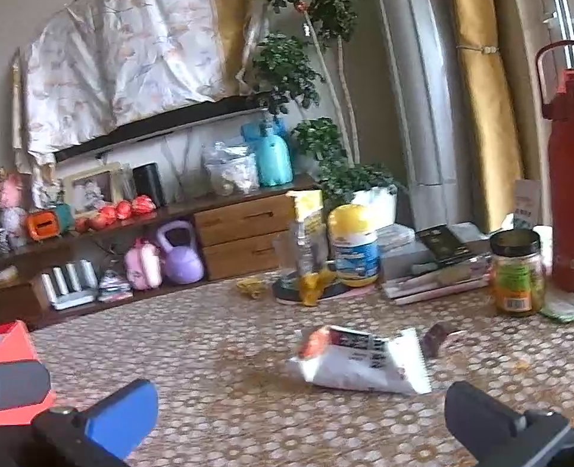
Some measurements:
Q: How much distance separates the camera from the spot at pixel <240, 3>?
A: About 174.3 centimeters.
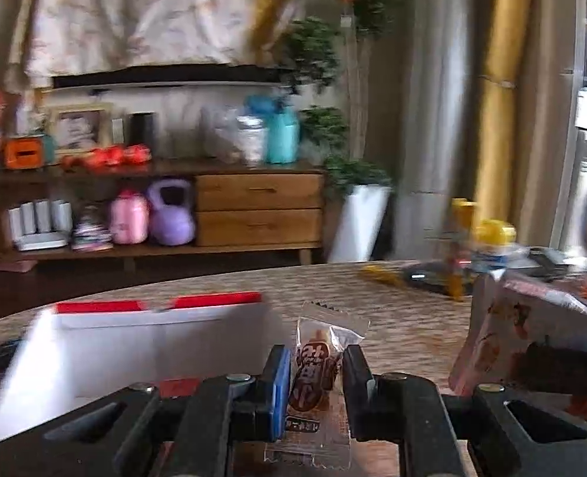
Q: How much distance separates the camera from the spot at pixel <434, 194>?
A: About 178.3 centimeters.
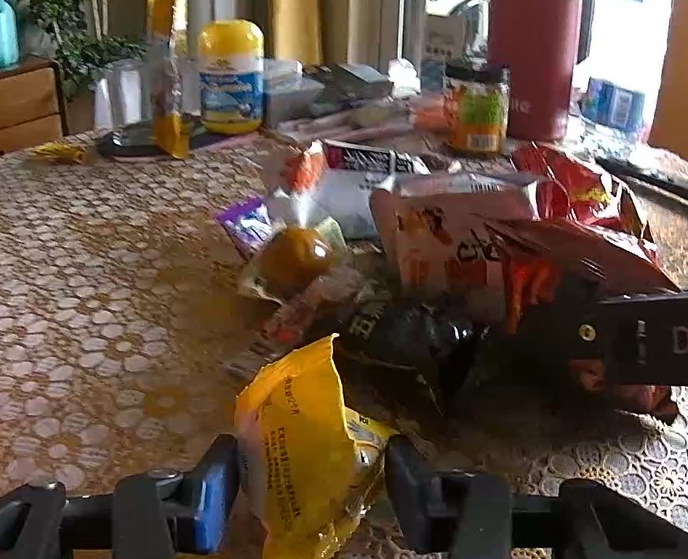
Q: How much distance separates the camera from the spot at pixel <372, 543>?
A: About 15.2 centimeters.
